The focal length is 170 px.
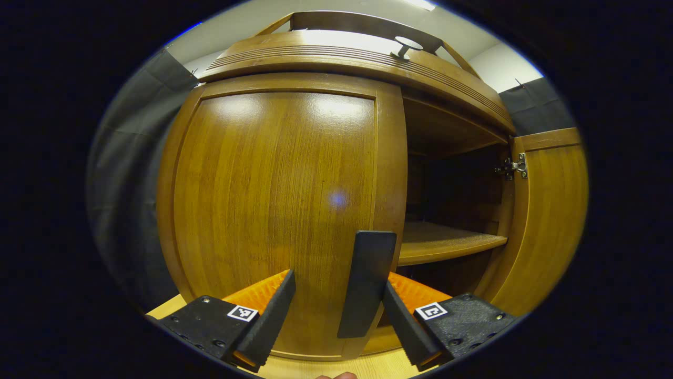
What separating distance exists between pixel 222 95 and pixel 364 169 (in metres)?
0.181

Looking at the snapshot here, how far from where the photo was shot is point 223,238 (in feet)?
0.414

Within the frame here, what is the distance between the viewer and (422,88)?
15.0 cm

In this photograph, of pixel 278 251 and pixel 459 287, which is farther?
pixel 459 287

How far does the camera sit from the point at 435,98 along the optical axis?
15.9cm

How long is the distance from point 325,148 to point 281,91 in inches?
3.33

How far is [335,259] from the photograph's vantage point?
0.137 metres

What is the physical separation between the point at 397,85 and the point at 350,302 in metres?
0.255

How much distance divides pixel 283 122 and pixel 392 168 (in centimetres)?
10.8

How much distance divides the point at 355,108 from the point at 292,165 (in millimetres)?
85

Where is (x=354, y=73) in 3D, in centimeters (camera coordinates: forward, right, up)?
(14.3, 2.2, 14.8)

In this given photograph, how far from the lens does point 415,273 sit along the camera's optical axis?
50.8cm

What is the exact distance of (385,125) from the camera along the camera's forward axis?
14.1 centimetres

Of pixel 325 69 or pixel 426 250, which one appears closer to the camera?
pixel 325 69

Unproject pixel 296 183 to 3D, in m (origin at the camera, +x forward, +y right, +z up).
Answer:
(0.134, -0.031, 0.007)

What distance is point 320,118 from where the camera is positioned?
138mm

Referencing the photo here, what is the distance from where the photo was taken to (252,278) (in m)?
0.128

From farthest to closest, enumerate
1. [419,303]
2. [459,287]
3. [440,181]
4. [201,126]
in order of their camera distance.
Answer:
[440,181] → [459,287] → [201,126] → [419,303]

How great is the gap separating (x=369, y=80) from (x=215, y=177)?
19.3 cm

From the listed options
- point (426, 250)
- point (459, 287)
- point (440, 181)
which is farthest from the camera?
point (440, 181)

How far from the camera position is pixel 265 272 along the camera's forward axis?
0.130 m

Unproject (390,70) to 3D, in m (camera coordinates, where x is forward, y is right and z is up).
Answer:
(0.135, 0.063, 0.155)

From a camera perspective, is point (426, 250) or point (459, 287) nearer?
point (426, 250)
